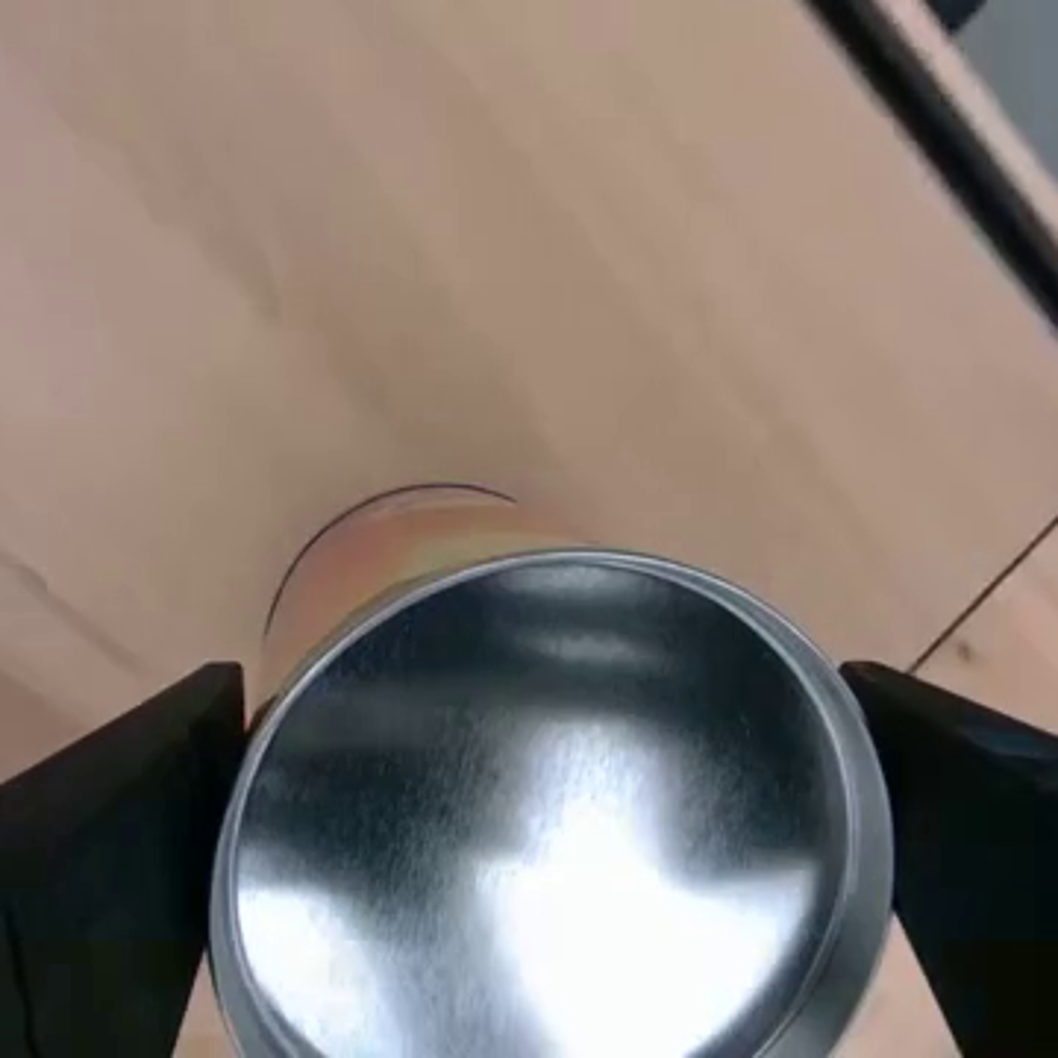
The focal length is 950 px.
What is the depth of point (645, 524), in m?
0.222
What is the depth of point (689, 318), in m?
0.216
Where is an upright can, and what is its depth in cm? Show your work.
Pixel: (542, 809)
Opposite edges: (239, 772), (880, 772)
Size in the image = 880 - 239 = 641 px
Actual size ≈ 6.3 cm
Depth = focal length × actual size / size in the image = 950 × 6.3 / 641 = 9.3 cm
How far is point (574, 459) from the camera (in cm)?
21.7
